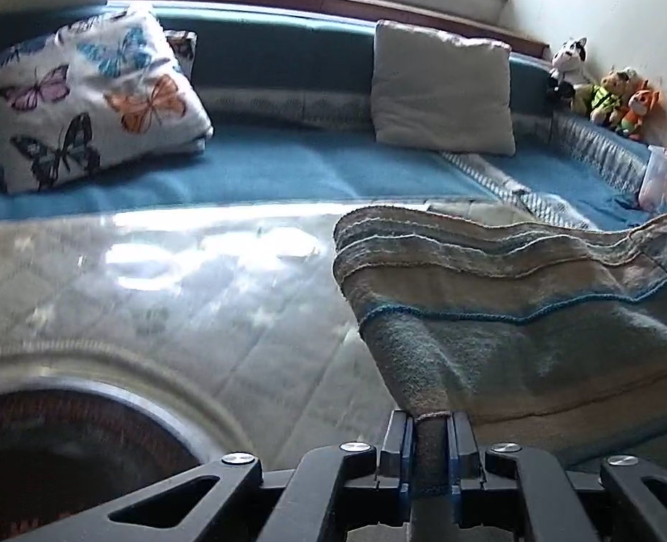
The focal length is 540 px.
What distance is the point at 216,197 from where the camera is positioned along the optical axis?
1.304m

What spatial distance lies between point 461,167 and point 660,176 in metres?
0.740

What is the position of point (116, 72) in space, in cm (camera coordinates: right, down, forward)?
(-62.2, -54.7, 134.7)

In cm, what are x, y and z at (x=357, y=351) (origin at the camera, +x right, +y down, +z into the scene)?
(1.7, 6.1, 40.8)

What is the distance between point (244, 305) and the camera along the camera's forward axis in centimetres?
43.3

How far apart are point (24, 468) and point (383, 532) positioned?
0.217 meters

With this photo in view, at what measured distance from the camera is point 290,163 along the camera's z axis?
61.67 inches

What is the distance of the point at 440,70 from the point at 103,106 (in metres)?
1.212

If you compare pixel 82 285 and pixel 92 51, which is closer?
pixel 82 285

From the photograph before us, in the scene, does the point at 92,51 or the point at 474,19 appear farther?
the point at 474,19

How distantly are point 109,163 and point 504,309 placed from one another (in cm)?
133.4

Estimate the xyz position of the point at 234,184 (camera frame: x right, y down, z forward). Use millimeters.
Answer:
(-264, -223, 1385)

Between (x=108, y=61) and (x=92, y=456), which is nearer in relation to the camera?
(x=92, y=456)

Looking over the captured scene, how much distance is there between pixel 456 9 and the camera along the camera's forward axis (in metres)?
2.669

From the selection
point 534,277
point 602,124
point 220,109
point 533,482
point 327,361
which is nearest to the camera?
point 533,482

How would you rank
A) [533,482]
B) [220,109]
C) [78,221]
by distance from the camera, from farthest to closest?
[220,109]
[78,221]
[533,482]

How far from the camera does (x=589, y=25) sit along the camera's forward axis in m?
2.197

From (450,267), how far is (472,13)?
9.803 feet

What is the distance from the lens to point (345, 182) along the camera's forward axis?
1.534 m

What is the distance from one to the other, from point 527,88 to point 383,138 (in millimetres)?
765

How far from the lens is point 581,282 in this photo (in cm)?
20.1

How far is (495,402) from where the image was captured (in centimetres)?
16.6

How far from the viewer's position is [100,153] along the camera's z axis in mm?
1287
